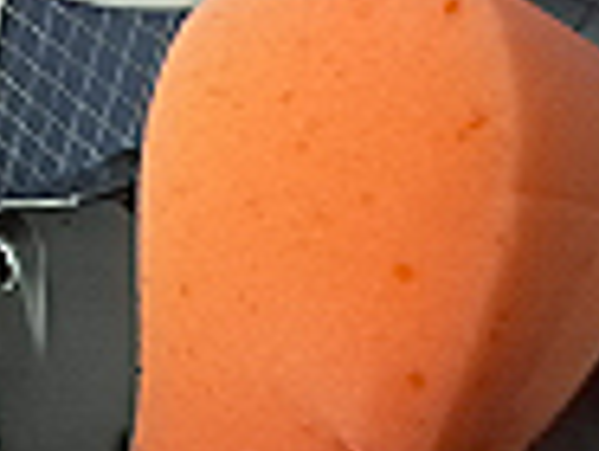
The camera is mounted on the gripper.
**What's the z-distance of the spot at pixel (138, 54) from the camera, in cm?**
It's about 76 cm away.

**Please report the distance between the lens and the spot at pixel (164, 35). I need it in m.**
I'd say 0.73 m.

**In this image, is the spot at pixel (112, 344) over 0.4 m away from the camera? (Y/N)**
Y

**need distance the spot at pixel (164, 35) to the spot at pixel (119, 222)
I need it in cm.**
Roughly 37 cm.

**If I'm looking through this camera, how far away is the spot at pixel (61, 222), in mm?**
About 491 mm.

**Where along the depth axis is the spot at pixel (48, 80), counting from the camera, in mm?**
Approximately 859 mm.

